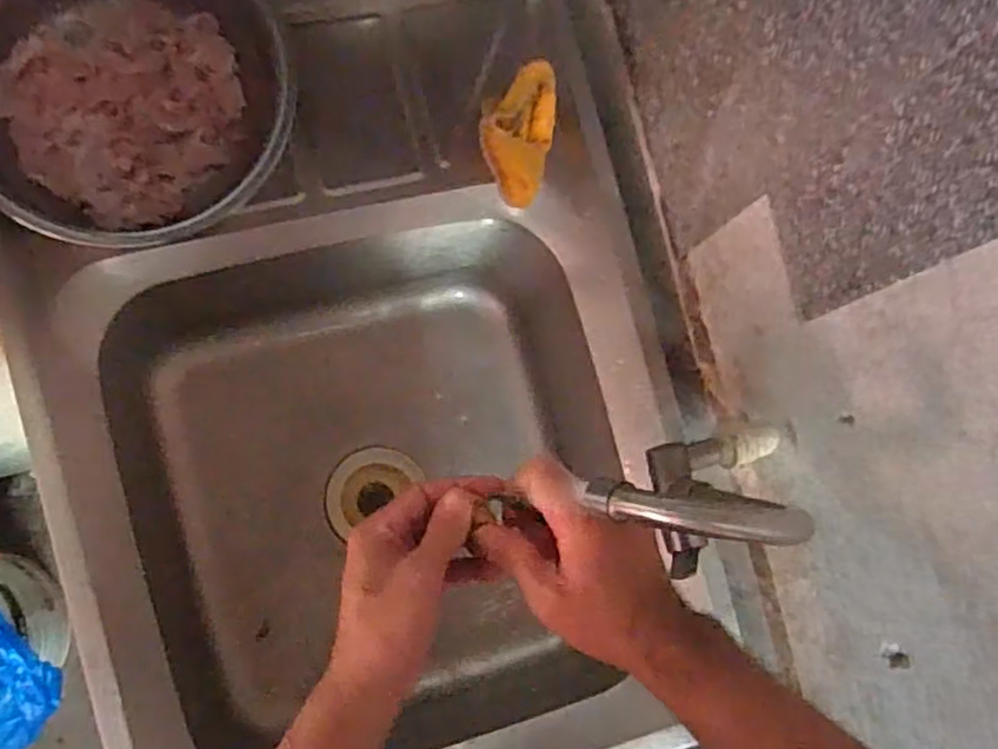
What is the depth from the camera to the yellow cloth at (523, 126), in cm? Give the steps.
Edge pixels: (537, 59), (511, 208)
Actual size across the line of sight: about 12.2 cm
Size in pixels = sqrt((537 - 511)^2 + (208 - 59)^2) = 151 px
Focal length: about 730 px
Depth = focal length * actual size / size in pixels = 730 * 12.2 / 151 = 59.0 cm
